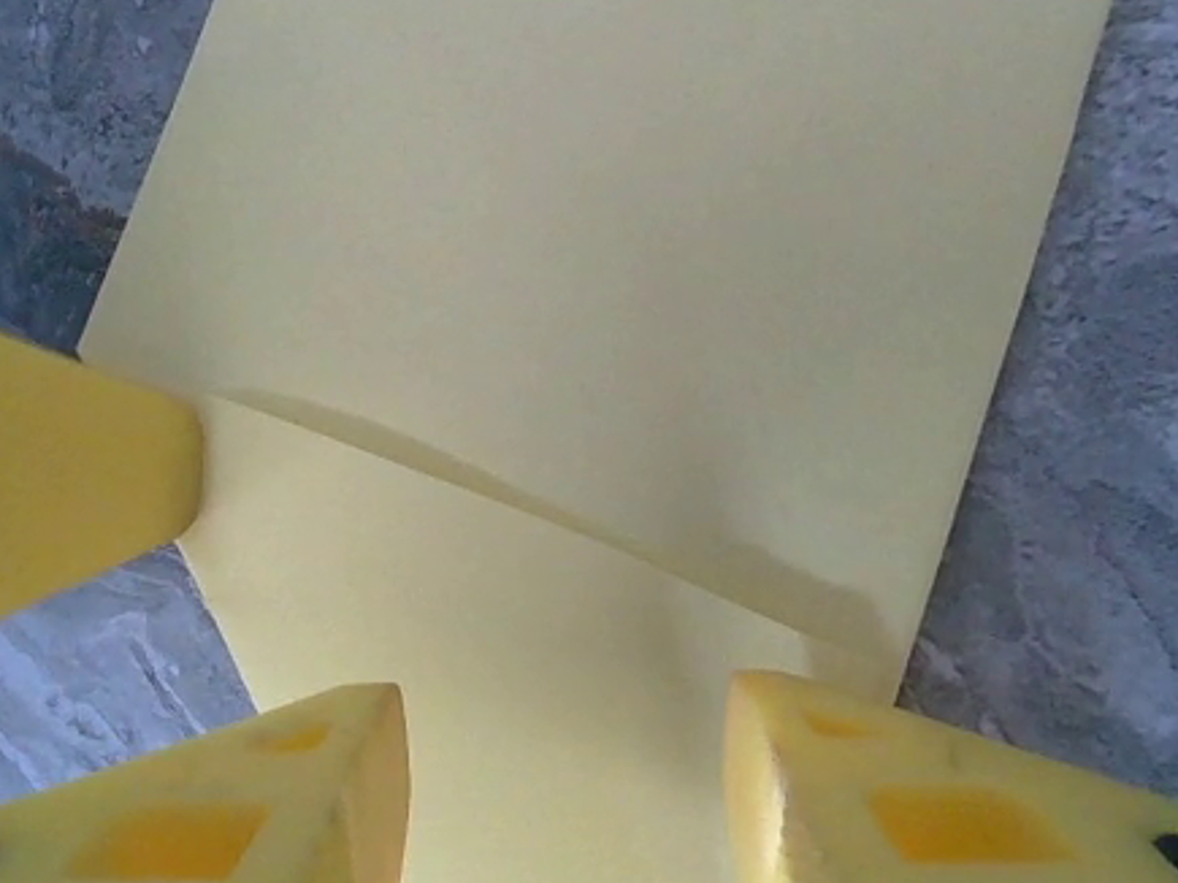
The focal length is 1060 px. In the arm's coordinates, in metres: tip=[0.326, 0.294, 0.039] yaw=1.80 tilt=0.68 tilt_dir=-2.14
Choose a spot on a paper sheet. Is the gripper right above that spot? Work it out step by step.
Paper sheet: pixel (610, 158)
Spot straight below the gripper: (665, 667)
Gap right in the image ≈ -0.004 m
Gap up in the image ≈ 0.053 m
Image right, in the arm's axes = (cos(yaw), sin(yaw)) = (cos(1.80), sin(1.80)) = (-0.227, 0.974)
Image up, in the arm's axes = (-sin(yaw), cos(yaw)) = (-0.974, -0.227)
Move = gap right * image right + gap up * image up = -0.004 * (-0.227, 0.974) + 0.053 * (-0.974, -0.227) = (-0.051, -0.016) m
Target = tip + move = (0.326, 0.294) + (-0.051, -0.016) = (0.275, 0.278) m
Length of the move = sqrt((-0.051)^2 + (-0.016)^2) = 0.053 m
Lined up (within 0.02 m)? 0.053 >= 0.02, so no
